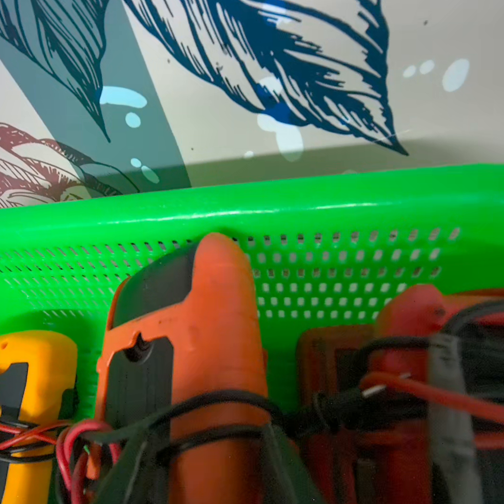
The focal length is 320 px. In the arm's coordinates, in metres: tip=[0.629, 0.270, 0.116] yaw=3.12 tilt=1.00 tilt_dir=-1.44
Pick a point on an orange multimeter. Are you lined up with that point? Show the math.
Orange multimeter: pixel (21, 367)
Where the gripper would land if lowered vertically: (207, 443)
Gap right in the picture ≈ -0.123 m
Gap up in the picture ≈ 0.037 m
Picture right, in the arm's axes = (cos(yaw), sin(yaw)) = (cos(3.12), sin(3.12)) = (-1.000, 0.022)
Picture up, in the arm's axes = (-sin(yaw), cos(yaw)) = (-0.022, -1.000)
Move = gap right * picture right + gap up * picture up = -0.123 * (-1.000, 0.022) + 0.037 * (-0.022, -1.000) = (0.122, -0.040) m
Target = tip + move = (0.629, 0.270) + (0.122, -0.040) = (0.751, 0.230) m
Distance to move = sqrt(0.122^2 + (-0.040)^2) = 0.128 m
Lined up (within 0.02 m)? 0.128 >= 0.02, so no
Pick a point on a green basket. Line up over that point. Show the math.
Green basket: pixel (341, 241)
Where the gripper would land if lowered vertically: (207, 443)
Gap right in the picture ≈ 0.053 m
Gap up in the picture ≈ 0.071 m
Picture right, in the arm's axes = (cos(yaw), sin(yaw)) = (cos(3.12), sin(3.12)) = (-1.000, 0.022)
Picture up, in the arm's axes = (-sin(yaw), cos(yaw)) = (-0.022, -1.000)
Move = gap right * picture right + gap up * picture up = 0.053 * (-1.000, 0.022) + 0.071 * (-0.022, -1.000) = (-0.055, -0.070) m
Target = tip + move = (0.629, 0.270) + (-0.055, -0.070) = (0.574, 0.200) m
Distance to move = sqrt((-0.055)^2 + (-0.070)^2) = 0.089 m
Lined up already (within 0.02 m)? 0.089 >= 0.02, so no
